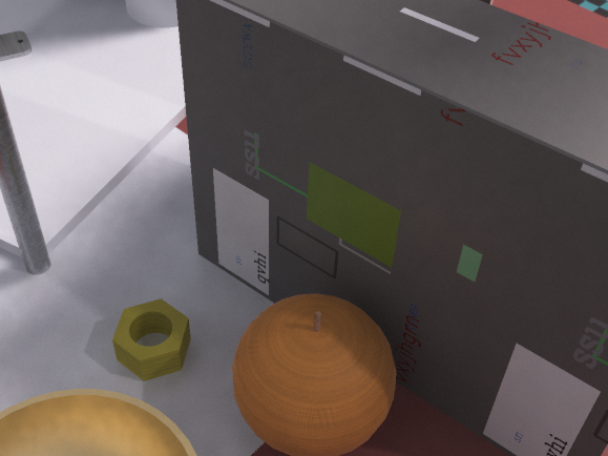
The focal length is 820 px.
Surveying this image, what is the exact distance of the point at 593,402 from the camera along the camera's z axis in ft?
1.021

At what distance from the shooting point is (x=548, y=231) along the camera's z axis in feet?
0.909

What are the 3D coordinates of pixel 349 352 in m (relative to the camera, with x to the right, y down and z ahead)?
(0.018, 0.049, 0.325)

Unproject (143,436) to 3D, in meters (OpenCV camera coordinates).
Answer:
(-0.067, 0.087, 0.341)

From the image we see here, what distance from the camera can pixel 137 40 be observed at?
0.566 m

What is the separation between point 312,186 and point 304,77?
53 millimetres

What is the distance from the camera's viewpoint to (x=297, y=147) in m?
0.335

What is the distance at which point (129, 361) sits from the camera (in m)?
0.381

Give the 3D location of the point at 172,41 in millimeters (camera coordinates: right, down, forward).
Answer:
(-91, -129, 566)

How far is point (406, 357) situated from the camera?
0.372m

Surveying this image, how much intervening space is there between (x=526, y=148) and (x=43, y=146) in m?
0.318

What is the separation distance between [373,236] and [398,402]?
0.090 meters

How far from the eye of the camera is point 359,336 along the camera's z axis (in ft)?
1.089

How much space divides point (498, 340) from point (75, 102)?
12.48 inches

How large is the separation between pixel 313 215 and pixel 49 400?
13.5cm

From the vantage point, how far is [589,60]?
29.0 centimetres

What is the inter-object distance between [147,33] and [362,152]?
311mm

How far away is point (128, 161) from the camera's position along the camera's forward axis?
1.571 ft
